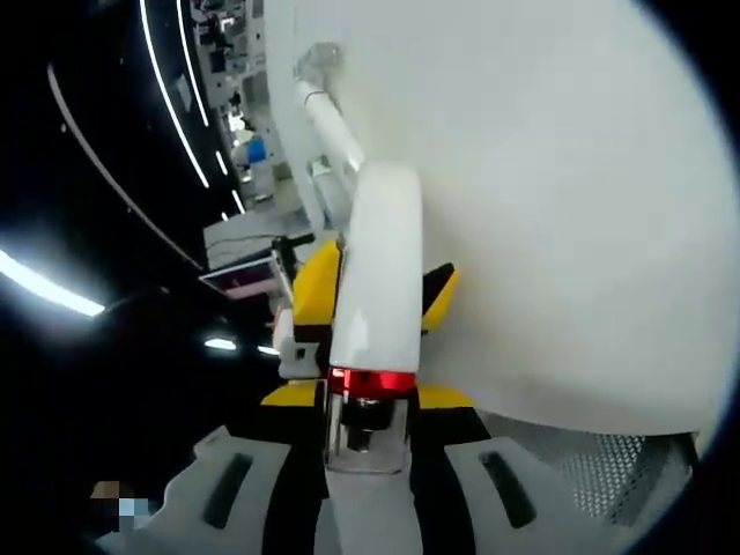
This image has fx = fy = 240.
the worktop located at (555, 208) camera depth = 70 mm
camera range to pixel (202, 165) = 4052 mm
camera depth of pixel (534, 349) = 100 mm
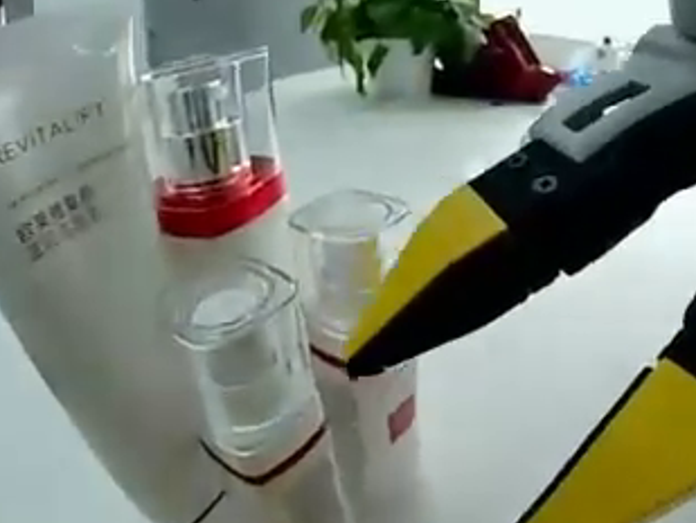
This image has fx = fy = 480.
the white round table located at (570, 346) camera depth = 251 mm
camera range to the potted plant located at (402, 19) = 814 mm
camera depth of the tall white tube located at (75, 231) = 98 mm
